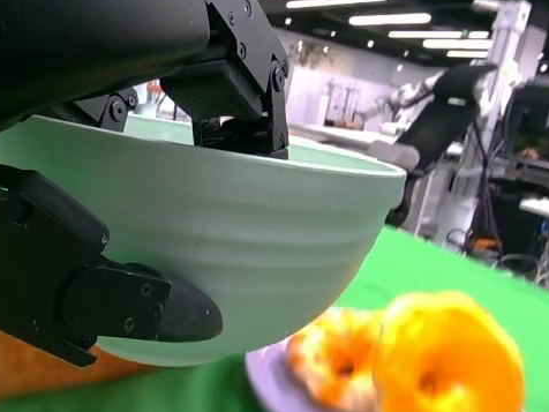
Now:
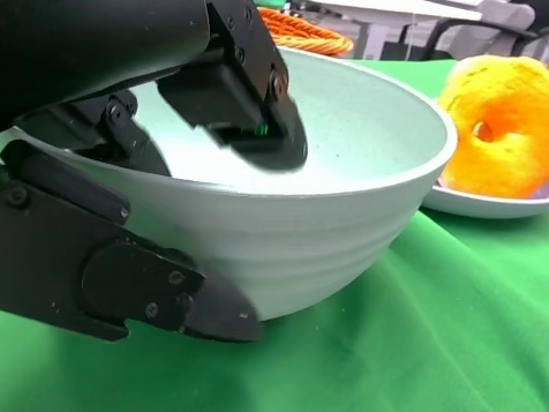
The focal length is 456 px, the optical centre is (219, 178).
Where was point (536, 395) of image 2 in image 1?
out of view
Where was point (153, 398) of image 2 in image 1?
out of view
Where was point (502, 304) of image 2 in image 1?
out of view
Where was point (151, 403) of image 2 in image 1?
out of view
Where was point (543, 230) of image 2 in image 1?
out of view
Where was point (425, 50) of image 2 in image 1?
hidden
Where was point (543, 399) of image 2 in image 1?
out of view
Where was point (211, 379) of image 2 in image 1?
out of view
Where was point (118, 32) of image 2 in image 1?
on the gripper
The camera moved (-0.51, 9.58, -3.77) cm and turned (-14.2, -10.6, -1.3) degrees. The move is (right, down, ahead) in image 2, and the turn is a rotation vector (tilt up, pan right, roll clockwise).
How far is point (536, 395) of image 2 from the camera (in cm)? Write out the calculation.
Same point in image 1: out of view, so can't triangulate
Estimated depth ≈ 17.9 cm
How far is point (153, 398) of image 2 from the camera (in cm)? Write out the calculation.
Same point in image 1: out of view, so can't triangulate
Estimated depth ≈ 16.6 cm
